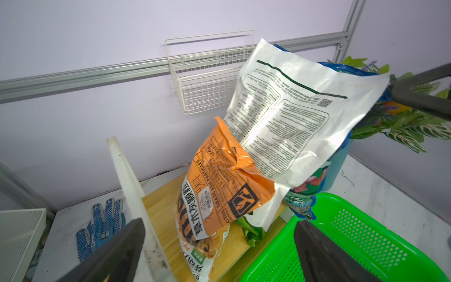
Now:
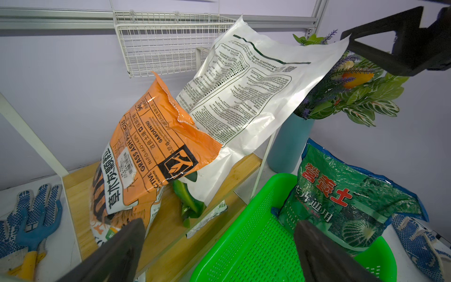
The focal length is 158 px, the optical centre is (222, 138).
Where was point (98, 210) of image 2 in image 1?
[187, 234]
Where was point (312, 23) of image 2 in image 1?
[344, 38]
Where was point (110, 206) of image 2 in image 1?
[197, 234]
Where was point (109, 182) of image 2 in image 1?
[191, 212]
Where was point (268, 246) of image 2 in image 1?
hidden
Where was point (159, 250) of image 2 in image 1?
[225, 268]
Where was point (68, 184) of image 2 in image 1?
[147, 205]
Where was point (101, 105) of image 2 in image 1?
[154, 132]
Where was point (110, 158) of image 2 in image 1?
[190, 191]
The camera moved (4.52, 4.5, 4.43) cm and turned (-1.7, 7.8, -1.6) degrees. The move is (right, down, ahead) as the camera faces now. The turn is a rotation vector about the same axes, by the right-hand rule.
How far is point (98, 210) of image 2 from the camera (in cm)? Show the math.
Match in image 1: (187, 234)
Lens distortion: small, but non-square pixels can throw off triangulation
Depth by eye ≈ 15.8 cm
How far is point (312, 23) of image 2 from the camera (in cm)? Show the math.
Match in image 1: (344, 38)
Lens distortion: small, but non-square pixels can throw off triangulation
Depth by eye ≈ 61.4 cm
